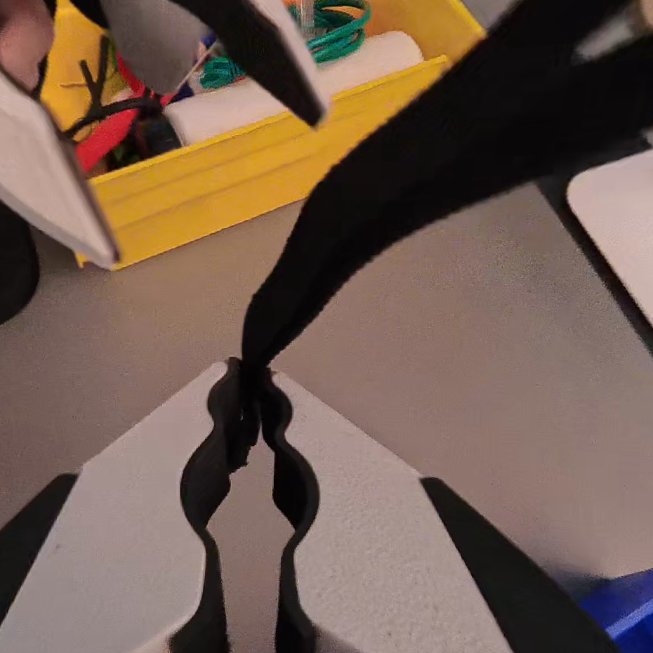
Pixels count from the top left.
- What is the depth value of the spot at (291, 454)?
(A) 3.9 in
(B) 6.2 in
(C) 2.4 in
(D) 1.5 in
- A
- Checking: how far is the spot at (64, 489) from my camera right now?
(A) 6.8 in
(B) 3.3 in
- B
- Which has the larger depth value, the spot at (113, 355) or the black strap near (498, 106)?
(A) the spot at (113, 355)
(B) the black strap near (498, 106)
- A
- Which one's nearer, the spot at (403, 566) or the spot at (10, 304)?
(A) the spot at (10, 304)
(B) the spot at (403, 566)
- B
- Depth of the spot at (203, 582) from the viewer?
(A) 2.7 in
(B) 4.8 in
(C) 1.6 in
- A
